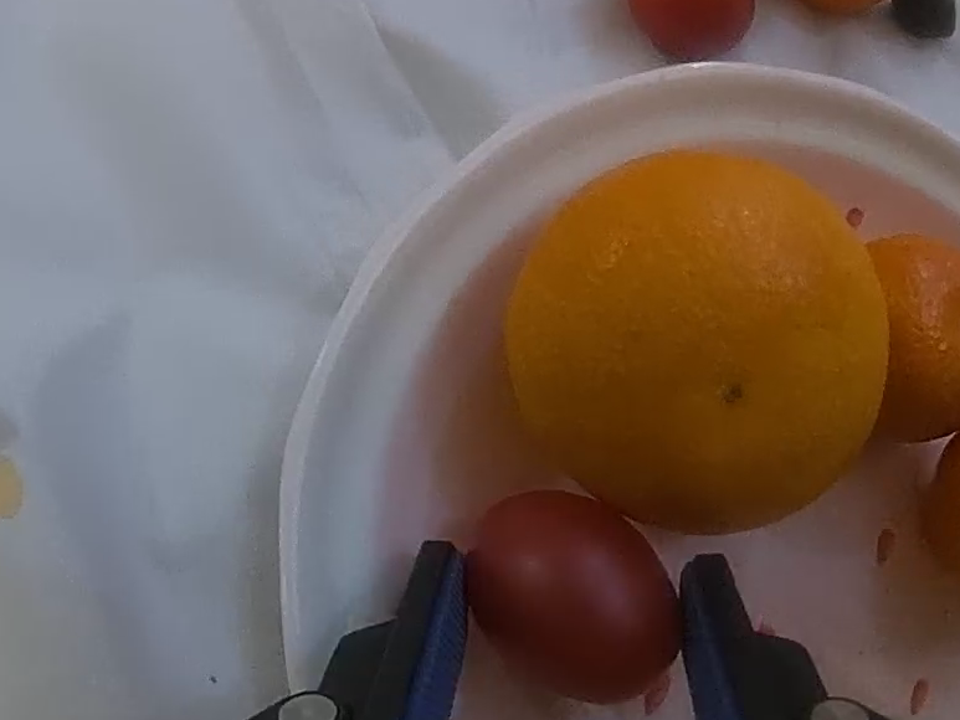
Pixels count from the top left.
[INFO] breadth of the dark red oval tomato: 2.8 cm
[INFO] longest side of the dark red oval tomato: 3.9 cm
